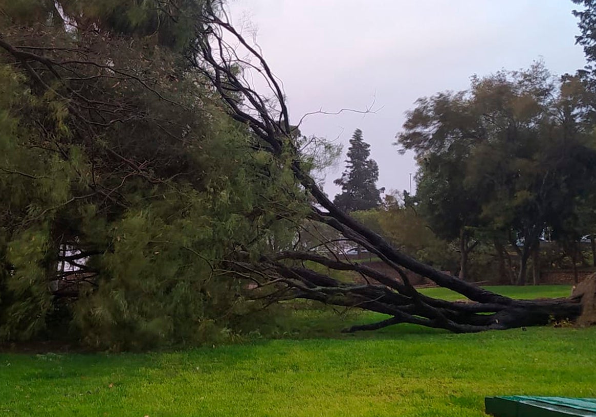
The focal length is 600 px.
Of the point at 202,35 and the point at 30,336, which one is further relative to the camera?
the point at 202,35

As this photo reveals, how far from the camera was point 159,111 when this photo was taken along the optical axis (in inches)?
338

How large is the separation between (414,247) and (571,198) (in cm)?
1014

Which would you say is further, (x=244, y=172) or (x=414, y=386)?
(x=244, y=172)

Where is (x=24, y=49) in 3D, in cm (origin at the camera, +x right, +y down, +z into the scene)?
(-329, -191, 724)

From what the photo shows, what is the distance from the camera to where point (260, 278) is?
9505 millimetres

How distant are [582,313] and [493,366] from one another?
558 centimetres

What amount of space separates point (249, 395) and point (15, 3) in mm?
6822

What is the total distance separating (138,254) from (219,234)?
1309mm

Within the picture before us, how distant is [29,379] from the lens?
6.34 metres

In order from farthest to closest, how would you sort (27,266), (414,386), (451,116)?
1. (451,116)
2. (27,266)
3. (414,386)

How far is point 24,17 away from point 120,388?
604cm

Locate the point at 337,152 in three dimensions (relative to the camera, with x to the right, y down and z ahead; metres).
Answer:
(0.75, -1.04, 11.26)

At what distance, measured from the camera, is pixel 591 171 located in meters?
24.9

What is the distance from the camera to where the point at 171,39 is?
32.8 feet

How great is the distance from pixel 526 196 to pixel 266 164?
59.6ft

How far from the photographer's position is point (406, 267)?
11.9m

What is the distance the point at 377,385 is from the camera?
5.68m

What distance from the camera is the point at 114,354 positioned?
777 centimetres

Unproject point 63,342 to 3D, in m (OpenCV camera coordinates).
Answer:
(-3.54, 2.02, 9.06)

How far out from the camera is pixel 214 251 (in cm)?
862

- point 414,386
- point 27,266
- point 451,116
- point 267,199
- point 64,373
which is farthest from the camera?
point 451,116
